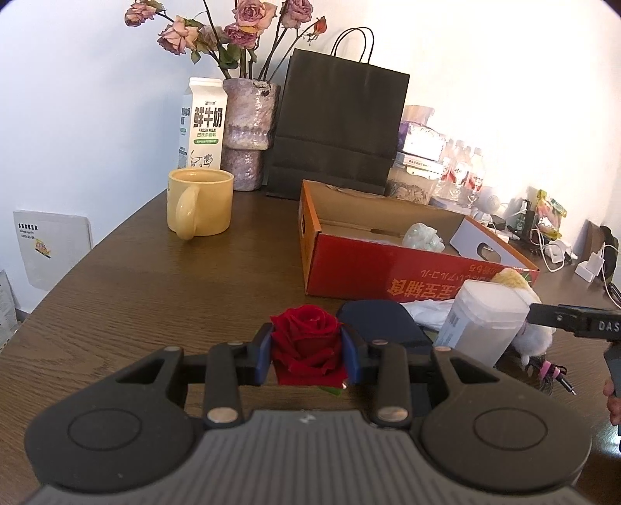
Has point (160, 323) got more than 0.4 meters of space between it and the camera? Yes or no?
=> No.
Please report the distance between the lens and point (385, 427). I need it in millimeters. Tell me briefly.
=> The distance from the camera to point (385, 427) is 56 millimeters.
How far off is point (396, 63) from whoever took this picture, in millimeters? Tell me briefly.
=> Point (396, 63) appears at a camera distance of 591 millimeters.
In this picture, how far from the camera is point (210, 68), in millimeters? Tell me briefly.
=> From where the picture was taken, point (210, 68) is about 568 millimeters away.
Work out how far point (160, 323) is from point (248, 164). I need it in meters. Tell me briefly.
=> In the real scene, point (160, 323) and point (248, 164) are separated by 0.452 meters, point to point.
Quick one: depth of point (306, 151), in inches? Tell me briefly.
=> From where the picture was taken, point (306, 151) is about 23.0 inches away.
